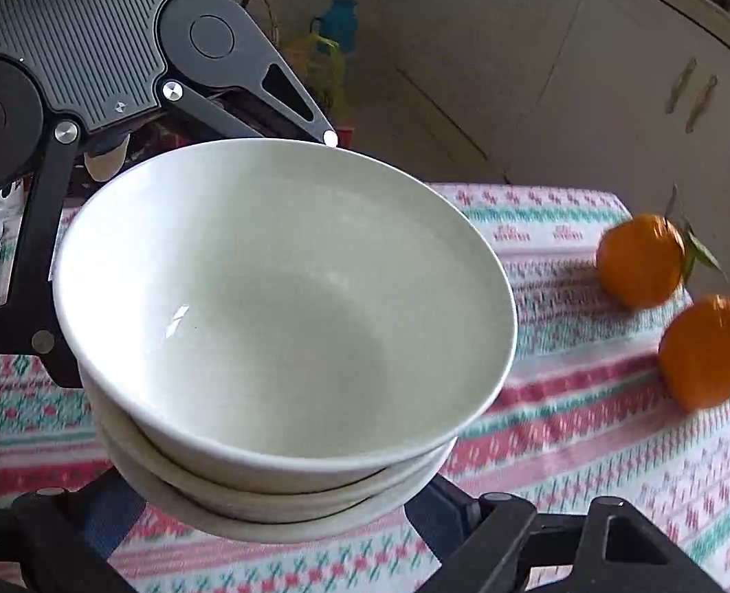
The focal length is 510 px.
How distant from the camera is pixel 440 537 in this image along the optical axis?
0.355 ft

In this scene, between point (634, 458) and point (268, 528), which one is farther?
point (634, 458)

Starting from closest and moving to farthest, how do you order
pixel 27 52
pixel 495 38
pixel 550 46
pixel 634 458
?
pixel 27 52 < pixel 634 458 < pixel 550 46 < pixel 495 38

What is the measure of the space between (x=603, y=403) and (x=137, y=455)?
0.324 m

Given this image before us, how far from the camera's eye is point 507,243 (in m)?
0.412

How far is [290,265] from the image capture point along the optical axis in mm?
155

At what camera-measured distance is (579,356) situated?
1.151 feet

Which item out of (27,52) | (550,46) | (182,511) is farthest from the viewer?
(550,46)

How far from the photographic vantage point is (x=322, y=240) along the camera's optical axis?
0.154 m

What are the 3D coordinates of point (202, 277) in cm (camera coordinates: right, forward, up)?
(-4.7, 14.4, 0.6)

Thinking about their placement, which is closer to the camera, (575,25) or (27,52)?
(27,52)

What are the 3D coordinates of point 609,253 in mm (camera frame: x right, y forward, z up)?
(206, 395, 40)

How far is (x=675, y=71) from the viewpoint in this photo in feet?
2.794

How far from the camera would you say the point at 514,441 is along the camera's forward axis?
0.946ft

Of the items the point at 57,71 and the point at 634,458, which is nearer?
the point at 57,71

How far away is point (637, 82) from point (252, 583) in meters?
1.172

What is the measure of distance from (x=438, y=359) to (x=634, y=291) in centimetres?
32.5

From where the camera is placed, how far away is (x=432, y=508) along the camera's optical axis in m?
0.112

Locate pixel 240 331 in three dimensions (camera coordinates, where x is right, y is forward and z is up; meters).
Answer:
(-0.036, 0.144, -0.010)

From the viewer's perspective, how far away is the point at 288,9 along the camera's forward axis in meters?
1.603

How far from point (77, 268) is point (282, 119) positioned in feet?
0.361

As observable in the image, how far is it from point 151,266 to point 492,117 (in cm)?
144.1

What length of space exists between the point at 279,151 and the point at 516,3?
1.373 meters
